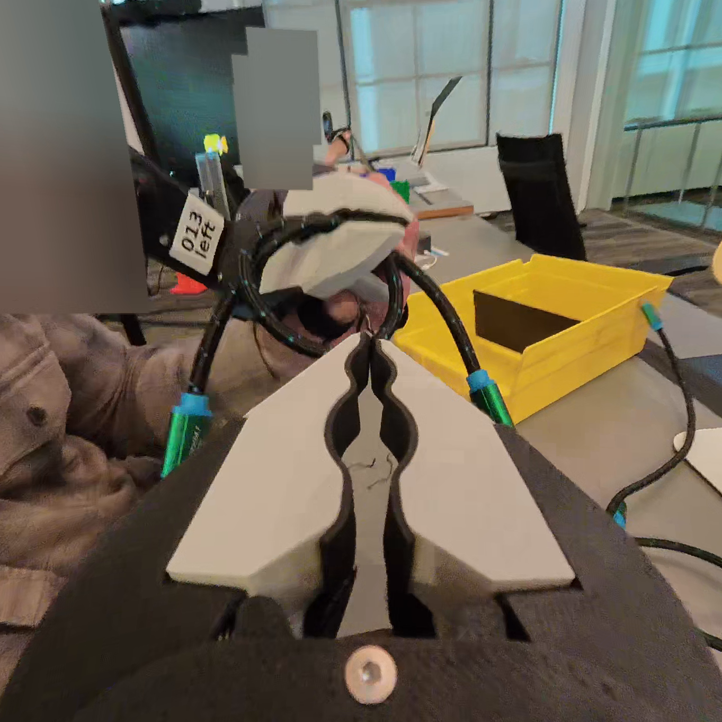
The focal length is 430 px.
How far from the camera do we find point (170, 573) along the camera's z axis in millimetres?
63

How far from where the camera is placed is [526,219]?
1.49 m

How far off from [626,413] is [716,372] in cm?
16.3

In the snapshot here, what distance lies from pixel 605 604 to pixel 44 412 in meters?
0.34

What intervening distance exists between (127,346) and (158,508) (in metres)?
0.37

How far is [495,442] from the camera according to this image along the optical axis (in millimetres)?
88

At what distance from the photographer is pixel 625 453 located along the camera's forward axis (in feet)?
1.35

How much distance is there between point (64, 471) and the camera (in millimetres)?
300

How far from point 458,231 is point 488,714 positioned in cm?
173.2

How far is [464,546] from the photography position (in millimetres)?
67

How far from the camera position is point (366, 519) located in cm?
37.5

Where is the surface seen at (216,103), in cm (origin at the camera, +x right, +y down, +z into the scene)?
(-109.2, -194.6, 338.9)

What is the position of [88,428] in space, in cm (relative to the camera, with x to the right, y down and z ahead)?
(-22.4, 5.7, 35.3)

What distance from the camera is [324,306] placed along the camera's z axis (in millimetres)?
229

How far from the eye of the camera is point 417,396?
0.10m

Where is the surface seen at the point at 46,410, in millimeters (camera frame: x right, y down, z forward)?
(-211, 35, 291)
